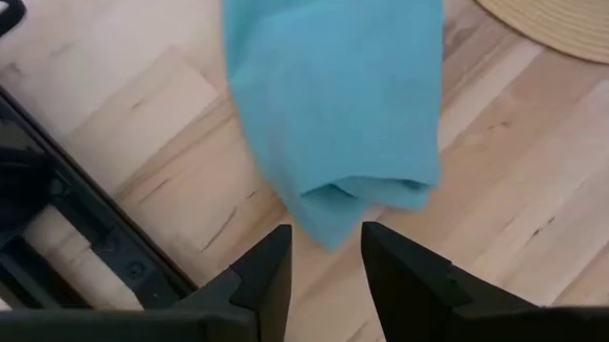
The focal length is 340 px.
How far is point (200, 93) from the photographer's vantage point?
0.731 feet

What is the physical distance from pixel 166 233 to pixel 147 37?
130 mm

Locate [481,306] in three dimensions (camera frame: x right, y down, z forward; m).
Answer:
(0.030, 0.023, 0.057)

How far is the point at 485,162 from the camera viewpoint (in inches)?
9.35

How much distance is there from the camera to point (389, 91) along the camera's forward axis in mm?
229

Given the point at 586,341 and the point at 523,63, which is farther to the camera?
the point at 523,63

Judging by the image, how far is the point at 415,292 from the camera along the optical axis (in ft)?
0.228

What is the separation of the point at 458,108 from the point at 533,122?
0.184ft

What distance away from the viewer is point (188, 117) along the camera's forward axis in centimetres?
22.1

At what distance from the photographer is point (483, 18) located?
24.3cm

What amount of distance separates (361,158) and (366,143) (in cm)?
1.0

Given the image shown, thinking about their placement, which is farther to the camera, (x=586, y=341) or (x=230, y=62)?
(x=230, y=62)

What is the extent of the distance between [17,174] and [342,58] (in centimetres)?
19.3

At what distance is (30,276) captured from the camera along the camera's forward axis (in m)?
0.189

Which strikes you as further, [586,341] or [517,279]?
[517,279]

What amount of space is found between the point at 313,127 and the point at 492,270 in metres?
0.158

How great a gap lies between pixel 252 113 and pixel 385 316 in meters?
0.166

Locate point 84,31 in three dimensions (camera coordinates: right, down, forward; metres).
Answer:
(-0.144, -0.091, 0.218)

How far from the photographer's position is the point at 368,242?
0.098 metres

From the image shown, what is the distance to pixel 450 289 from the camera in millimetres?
63

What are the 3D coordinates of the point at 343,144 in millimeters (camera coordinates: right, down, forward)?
(26, -17, 225)
